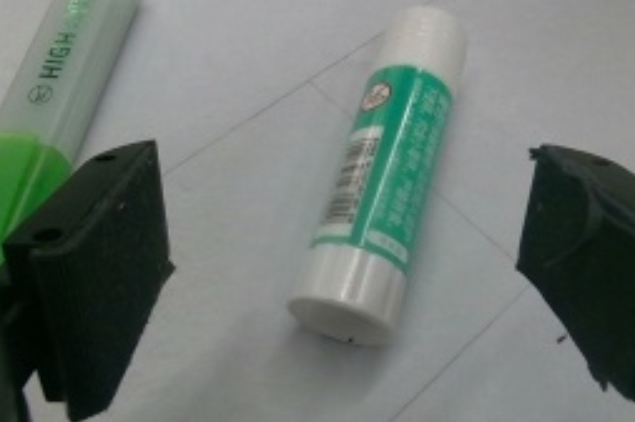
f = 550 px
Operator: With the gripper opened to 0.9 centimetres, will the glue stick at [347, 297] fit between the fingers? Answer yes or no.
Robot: no
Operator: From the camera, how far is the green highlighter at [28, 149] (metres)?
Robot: The camera is 0.146 metres from the green highlighter at [28, 149].
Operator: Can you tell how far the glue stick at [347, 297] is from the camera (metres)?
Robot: It's 0.116 metres away.
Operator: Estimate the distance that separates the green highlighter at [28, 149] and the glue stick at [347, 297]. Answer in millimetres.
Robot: Estimated: 96 millimetres.
